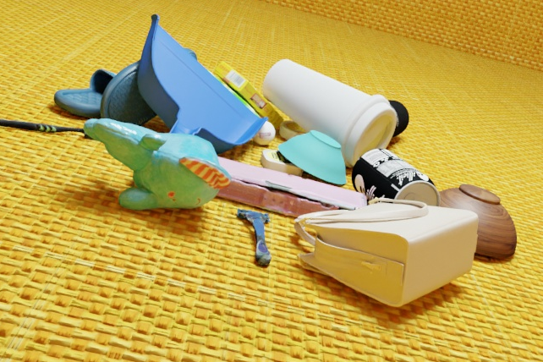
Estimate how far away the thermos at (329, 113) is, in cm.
132.1
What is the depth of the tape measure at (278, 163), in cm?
120.8
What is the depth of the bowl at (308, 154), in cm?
121.3
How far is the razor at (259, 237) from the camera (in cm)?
93.0
